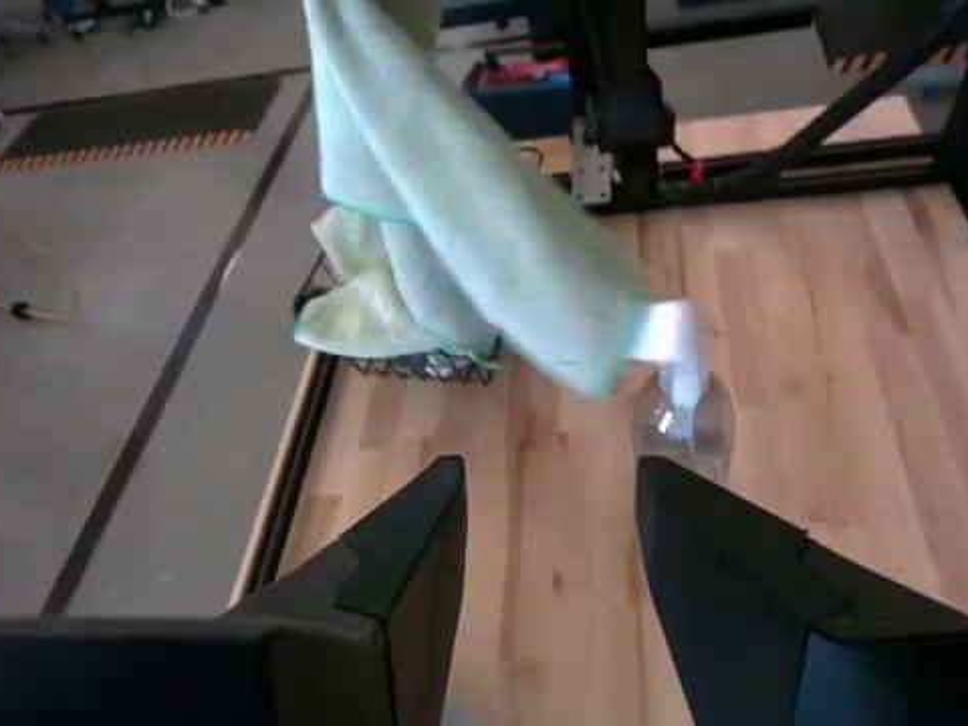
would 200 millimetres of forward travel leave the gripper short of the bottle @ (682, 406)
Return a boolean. True
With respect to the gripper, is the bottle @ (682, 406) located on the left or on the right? Right
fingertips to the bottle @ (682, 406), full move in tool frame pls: 113 millimetres right, 114 millimetres down and 299 millimetres forward
